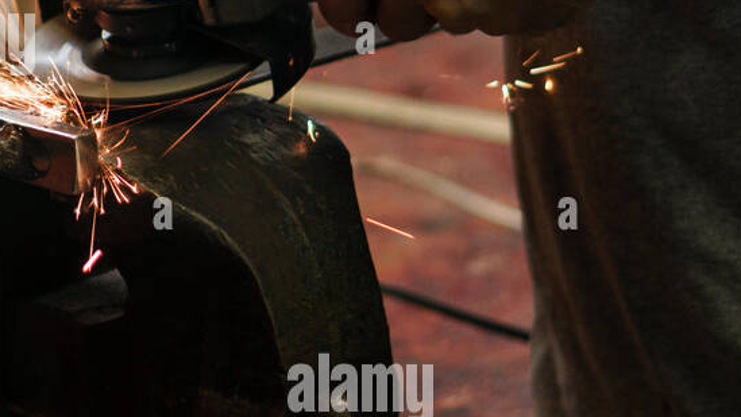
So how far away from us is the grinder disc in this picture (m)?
It's roughly 1.24 m from the lens.

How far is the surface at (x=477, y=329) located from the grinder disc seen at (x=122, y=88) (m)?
roughly 0.45 m

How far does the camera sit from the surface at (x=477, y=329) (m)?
About 1.61 m.

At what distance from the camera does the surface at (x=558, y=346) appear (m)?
About 1.46 m from the camera.

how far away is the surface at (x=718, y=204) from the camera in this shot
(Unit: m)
About 1.37 m.

